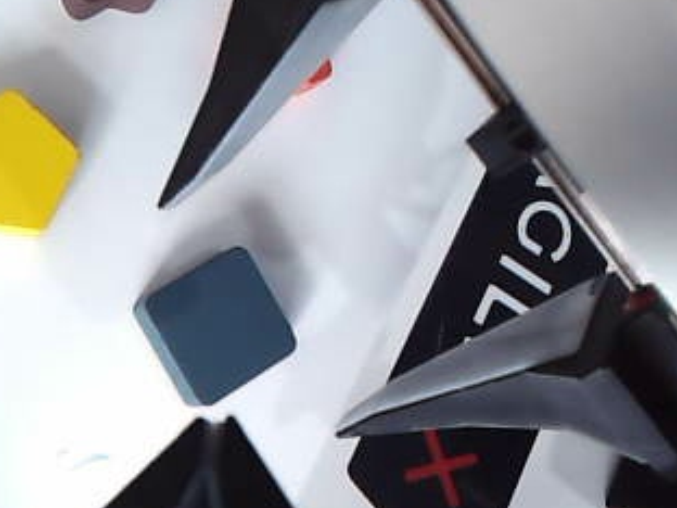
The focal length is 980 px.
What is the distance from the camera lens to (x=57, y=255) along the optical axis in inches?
10.56

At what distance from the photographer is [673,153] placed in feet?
0.337

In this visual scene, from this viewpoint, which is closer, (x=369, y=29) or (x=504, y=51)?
(x=504, y=51)

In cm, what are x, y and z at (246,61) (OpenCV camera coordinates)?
(-1.9, -3.9, 20.2)

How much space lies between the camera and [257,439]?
28.5 centimetres

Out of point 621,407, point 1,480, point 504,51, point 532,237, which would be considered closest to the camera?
point 504,51

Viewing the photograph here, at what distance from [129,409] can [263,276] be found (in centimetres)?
5.8

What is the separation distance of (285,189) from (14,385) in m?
0.101

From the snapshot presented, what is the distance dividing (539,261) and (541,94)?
0.275m

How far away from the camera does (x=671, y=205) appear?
0.107m

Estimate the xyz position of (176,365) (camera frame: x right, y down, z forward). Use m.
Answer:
(-0.045, 0.031, 0.268)

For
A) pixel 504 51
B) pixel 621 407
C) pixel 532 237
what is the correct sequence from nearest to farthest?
pixel 504 51, pixel 621 407, pixel 532 237

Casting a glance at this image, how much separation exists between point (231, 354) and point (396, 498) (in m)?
0.102

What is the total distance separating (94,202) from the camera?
27.6 cm

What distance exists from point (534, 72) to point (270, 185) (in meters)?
0.196

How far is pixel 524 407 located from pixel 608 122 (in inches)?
4.29

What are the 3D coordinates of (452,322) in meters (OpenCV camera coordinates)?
(0.041, 0.025, 0.360)

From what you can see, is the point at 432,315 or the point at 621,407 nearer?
the point at 621,407

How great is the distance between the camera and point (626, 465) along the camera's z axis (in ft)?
1.265

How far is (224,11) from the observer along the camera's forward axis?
1.000ft

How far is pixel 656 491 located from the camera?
378mm

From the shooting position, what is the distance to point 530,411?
20.5cm

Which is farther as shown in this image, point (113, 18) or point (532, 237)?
point (532, 237)
